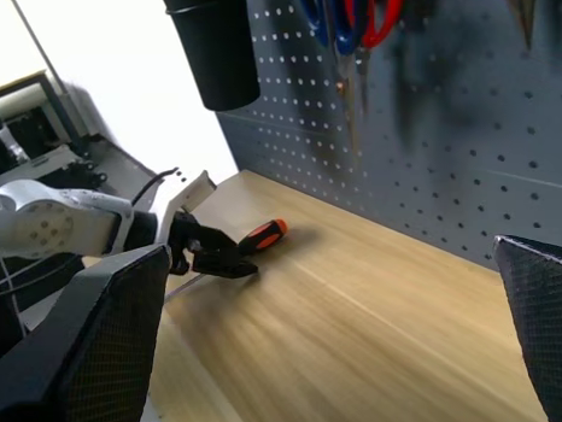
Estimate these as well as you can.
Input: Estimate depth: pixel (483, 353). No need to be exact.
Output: 34 centimetres
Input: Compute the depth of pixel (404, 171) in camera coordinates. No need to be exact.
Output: 44 centimetres
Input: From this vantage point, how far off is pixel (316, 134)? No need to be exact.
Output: 55 centimetres
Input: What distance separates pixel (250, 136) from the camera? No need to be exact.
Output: 72 centimetres
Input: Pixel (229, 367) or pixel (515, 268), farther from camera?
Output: Pixel (229, 367)
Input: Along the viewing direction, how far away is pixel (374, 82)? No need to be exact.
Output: 41 centimetres
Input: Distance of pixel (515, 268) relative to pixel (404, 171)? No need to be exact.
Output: 36 centimetres
